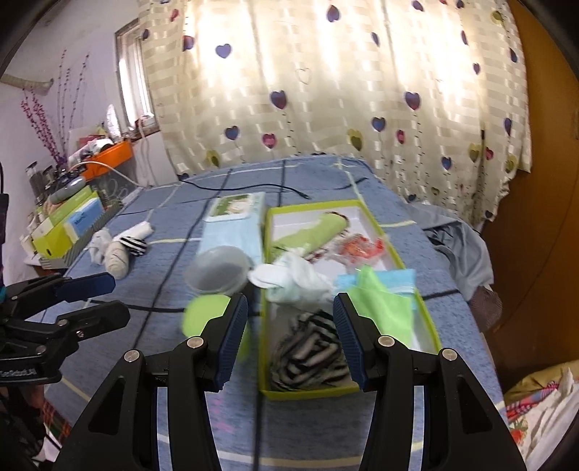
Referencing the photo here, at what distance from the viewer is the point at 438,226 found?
23.04 inches

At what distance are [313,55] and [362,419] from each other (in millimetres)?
746

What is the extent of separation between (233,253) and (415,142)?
0.709 metres

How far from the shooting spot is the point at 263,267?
22.5 centimetres

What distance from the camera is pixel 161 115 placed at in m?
0.524

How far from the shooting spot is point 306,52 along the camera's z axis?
450mm

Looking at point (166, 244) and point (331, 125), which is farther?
point (331, 125)

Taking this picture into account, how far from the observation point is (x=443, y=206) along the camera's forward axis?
68.4cm

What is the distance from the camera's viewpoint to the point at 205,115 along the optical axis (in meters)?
0.561

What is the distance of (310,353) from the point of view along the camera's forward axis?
160 mm

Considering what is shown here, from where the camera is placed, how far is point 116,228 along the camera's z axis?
458 millimetres

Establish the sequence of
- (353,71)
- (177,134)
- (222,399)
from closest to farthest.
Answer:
(222,399) → (353,71) → (177,134)

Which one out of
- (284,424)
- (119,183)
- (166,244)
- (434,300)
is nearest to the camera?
(284,424)

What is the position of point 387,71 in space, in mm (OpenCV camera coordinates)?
(292, -501, 457)

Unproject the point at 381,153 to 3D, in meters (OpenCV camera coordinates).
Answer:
(0.286, -0.273, 0.602)

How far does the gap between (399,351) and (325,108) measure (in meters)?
0.660

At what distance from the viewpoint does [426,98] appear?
0.483 metres

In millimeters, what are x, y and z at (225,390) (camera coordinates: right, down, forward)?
(-57, 136, 168)

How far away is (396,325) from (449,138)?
70.2cm

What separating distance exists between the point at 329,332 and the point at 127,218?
0.594 metres

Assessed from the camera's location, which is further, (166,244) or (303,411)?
(166,244)

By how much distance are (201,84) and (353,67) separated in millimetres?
445

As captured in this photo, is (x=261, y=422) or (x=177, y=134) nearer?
(x=261, y=422)
